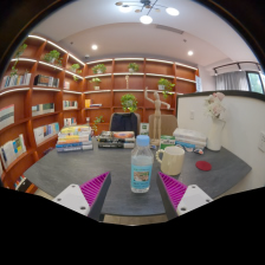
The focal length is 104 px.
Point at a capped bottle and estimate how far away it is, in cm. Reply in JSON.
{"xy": [141, 164], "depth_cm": 22.4}
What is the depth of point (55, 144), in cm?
160.7
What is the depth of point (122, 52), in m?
2.02
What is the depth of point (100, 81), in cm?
232.9
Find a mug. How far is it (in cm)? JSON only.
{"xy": [173, 160], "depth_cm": 32.4}
